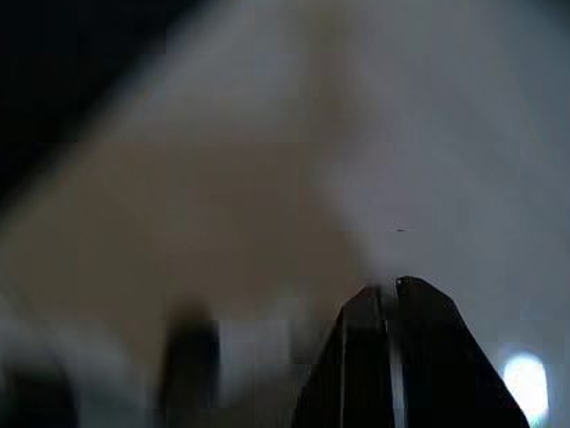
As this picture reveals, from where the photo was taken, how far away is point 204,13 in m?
0.726

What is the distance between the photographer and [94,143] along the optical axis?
2.550ft

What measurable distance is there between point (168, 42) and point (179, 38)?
0.053 ft

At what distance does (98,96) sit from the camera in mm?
776

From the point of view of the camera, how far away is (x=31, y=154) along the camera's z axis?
0.801m

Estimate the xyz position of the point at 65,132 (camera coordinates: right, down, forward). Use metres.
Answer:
(-0.295, -0.111, 0.792)

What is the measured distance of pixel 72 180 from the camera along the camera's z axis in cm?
78.4

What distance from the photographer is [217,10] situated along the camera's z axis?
28.44 inches

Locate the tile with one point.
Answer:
[526,378]

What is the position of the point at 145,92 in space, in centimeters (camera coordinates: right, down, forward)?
(-18.1, -16.1, 75.6)

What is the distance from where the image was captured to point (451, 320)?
8.5cm

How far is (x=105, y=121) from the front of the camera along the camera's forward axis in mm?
773
